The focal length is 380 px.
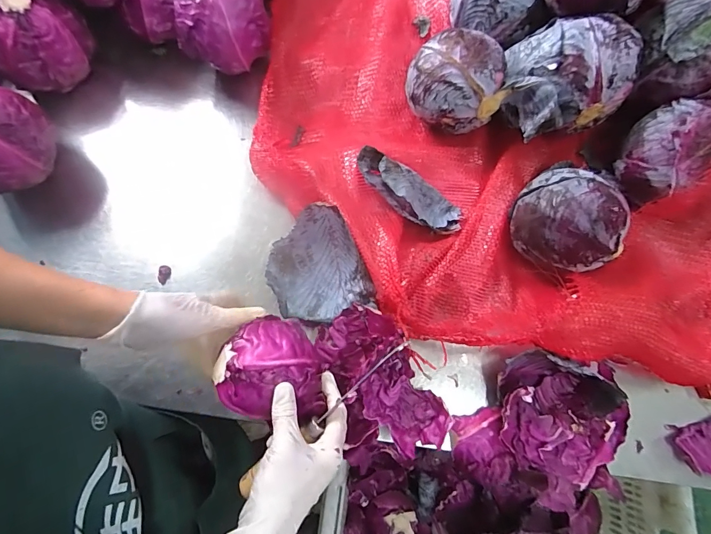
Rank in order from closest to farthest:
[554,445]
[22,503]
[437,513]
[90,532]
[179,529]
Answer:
[22,503] < [90,532] < [179,529] < [554,445] < [437,513]

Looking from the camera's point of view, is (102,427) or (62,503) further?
(102,427)

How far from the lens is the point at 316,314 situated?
433 mm

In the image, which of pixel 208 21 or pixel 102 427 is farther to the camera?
pixel 208 21

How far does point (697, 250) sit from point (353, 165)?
403 mm

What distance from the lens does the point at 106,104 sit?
0.524 meters

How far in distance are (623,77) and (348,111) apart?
325mm

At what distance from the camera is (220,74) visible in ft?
1.731

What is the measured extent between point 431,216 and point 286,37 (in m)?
0.336

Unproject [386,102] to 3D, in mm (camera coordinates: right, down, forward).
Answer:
(43, -229, 525)

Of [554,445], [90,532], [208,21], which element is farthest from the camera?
[208,21]

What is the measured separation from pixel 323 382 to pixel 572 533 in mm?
628

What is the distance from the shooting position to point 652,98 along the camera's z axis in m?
0.446

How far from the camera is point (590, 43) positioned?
1.307 feet

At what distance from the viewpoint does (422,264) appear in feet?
1.432

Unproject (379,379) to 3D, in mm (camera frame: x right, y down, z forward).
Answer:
(24, 115, 386)

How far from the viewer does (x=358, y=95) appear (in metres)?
0.529

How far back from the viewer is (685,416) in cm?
40.4

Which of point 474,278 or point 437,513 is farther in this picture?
point 437,513

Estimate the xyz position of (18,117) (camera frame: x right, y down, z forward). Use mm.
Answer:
(-357, -158, 397)

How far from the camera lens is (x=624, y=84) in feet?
1.348

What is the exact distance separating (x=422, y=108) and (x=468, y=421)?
0.368 meters
